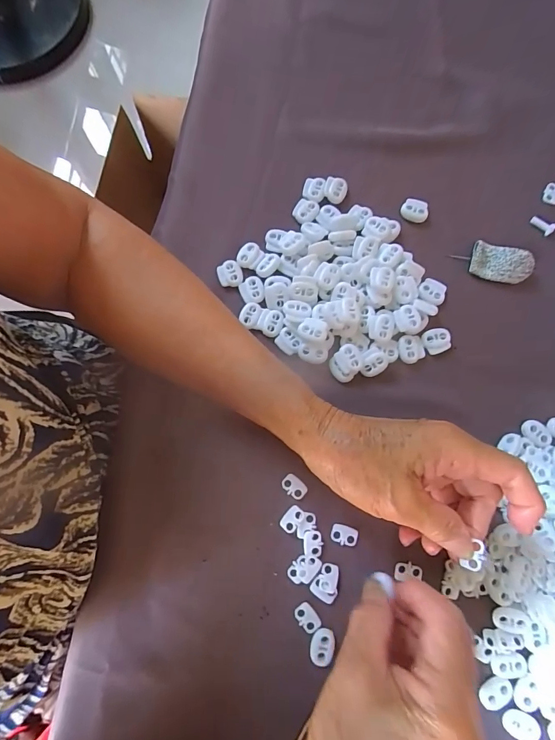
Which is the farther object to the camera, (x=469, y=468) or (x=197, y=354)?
(x=197, y=354)

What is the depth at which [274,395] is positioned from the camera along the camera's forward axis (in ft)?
0.767

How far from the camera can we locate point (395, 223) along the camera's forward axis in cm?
32.3

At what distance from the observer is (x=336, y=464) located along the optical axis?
0.216 metres

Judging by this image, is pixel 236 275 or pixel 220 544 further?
pixel 236 275

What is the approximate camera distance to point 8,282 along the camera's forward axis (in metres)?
0.243

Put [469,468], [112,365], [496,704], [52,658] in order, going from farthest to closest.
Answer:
1. [112,365]
2. [52,658]
3. [496,704]
4. [469,468]

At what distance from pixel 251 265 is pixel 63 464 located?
7.81 inches

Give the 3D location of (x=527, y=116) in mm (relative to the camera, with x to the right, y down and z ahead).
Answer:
(221, -222, 348)

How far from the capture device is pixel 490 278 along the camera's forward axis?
31.0 centimetres

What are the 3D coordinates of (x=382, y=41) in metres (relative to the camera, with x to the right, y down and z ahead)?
(0.101, -0.311, 0.380)

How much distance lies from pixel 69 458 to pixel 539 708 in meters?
0.340

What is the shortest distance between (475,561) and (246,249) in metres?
0.273

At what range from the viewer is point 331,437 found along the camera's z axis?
22.1 cm

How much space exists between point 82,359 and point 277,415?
0.201 meters

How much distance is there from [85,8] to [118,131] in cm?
71.2

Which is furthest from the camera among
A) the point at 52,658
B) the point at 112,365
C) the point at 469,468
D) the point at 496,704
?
the point at 112,365

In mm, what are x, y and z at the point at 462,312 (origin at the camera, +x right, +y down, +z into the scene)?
(148, -45, 305)

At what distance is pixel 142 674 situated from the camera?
24.6 cm

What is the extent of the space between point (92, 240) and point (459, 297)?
0.897ft

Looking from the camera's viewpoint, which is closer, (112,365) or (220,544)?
(220,544)

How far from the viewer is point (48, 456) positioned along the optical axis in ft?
0.716

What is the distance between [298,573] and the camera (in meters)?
0.259
